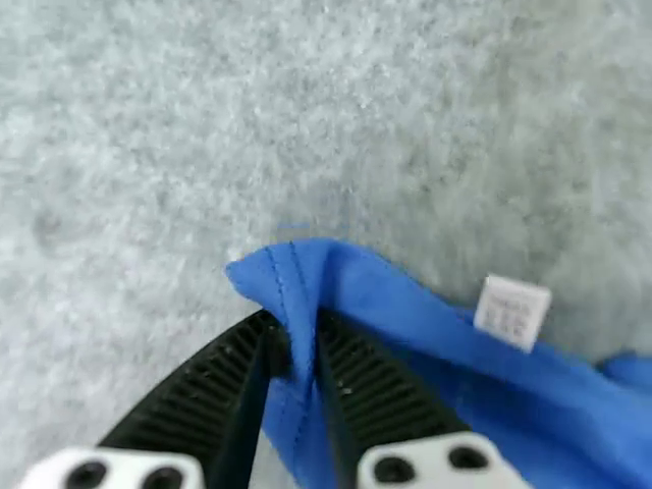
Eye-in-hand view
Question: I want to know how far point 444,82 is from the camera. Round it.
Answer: 5 inches

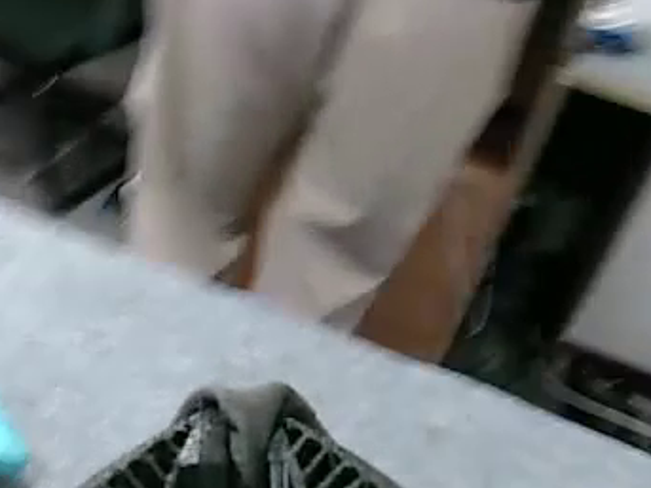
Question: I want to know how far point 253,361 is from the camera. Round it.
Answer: 24 inches

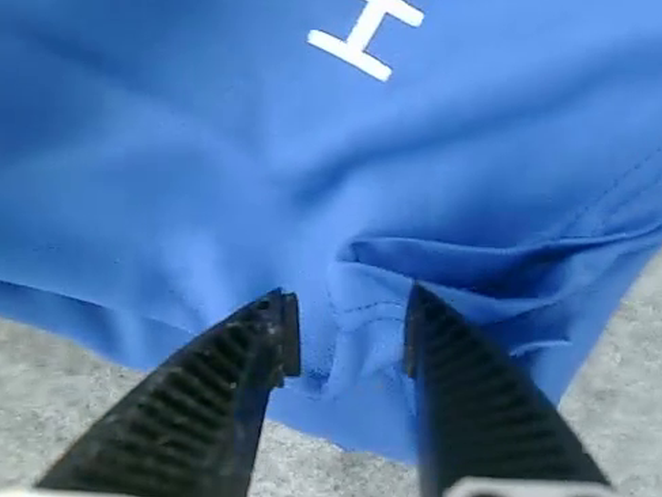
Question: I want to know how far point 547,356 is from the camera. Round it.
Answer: 6 inches

